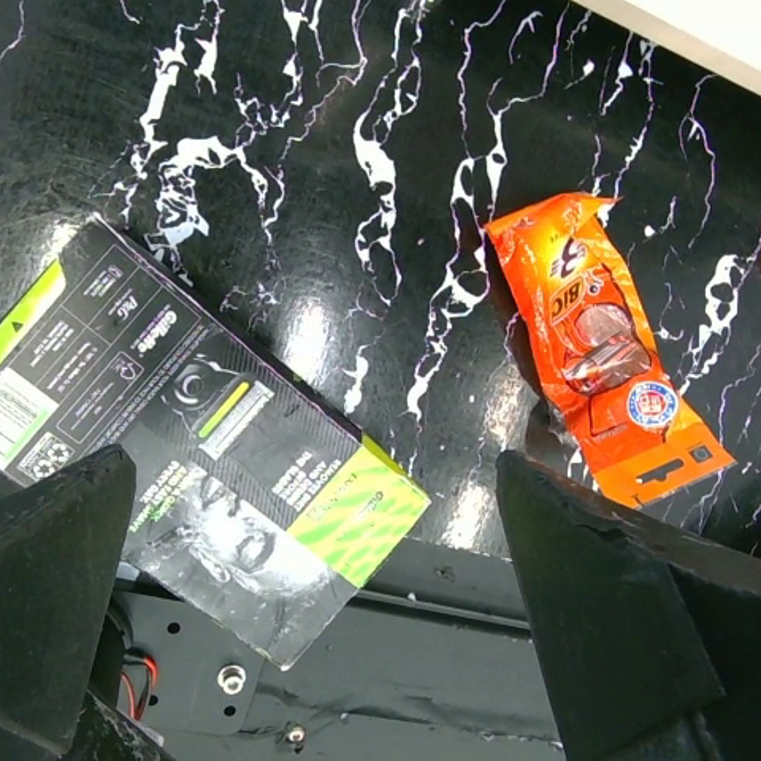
If the orange BIC pack at pixel (647, 444) were mistakenly moved to exactly where the black-and-lime blister pack at pixel (270, 508) is, would it shift to the right or left?
(1) left (2) right
(1)

To tow the orange BIC pack at pixel (647, 444) further from the centre of the photo, which side of it should the rope be tied to, left or right?
(1) left (2) right
(2)

